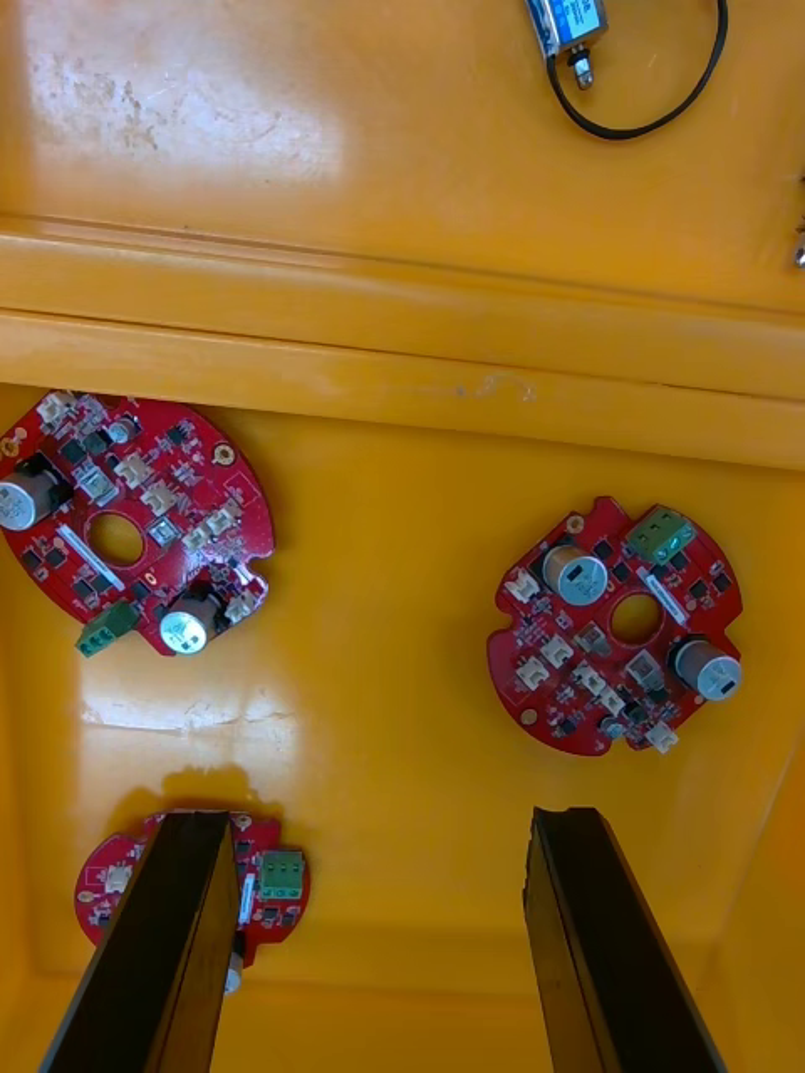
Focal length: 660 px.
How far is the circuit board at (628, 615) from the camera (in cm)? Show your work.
True span ≈ 9.1 cm
Edge pixels: (526, 731), (703, 531)
Apparent span = √((703 - 526)² + (731 - 531)²) = 267 px
Distance from the camera = focal length · true span / apparent span = 660 · 9.1 / 267 = 22.5 cm
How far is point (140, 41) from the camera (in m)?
0.173
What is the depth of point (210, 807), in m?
0.260
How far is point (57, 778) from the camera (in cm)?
25.4
